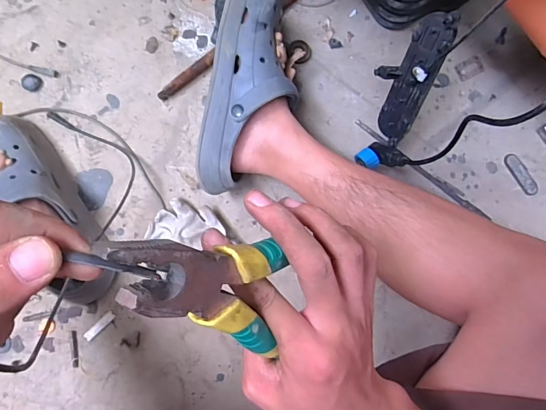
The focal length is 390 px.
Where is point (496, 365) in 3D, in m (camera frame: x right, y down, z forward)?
(0.180, 0.130, 0.323)

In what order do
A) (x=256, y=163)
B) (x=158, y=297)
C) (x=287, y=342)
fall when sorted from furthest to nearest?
(x=256, y=163) → (x=287, y=342) → (x=158, y=297)

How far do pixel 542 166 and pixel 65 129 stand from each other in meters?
0.714

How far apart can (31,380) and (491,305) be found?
57.1cm

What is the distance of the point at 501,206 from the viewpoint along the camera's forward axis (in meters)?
0.598

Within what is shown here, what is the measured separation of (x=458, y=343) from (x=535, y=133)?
1.374 feet

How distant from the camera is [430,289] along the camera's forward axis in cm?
37.8

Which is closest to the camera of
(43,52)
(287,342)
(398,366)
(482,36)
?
(287,342)

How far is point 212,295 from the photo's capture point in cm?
17.6

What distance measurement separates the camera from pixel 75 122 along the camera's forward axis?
555mm

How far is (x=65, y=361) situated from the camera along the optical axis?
529 millimetres

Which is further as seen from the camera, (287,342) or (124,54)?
(124,54)

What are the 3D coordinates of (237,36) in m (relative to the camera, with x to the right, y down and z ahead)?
(-0.043, -0.206, 0.471)

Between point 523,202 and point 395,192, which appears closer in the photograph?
point 395,192

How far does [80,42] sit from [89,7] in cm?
5.4

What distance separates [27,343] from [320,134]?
50.8 centimetres

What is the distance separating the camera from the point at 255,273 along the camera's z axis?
0.626 ft

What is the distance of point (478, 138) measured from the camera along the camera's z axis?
603mm

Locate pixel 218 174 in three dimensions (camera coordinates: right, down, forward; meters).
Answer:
(-0.069, -0.039, 0.486)

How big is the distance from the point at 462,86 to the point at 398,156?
8.46 inches

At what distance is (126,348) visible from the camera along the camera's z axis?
1.749 feet

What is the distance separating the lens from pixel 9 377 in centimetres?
52.5

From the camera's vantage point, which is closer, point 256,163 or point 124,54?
point 256,163
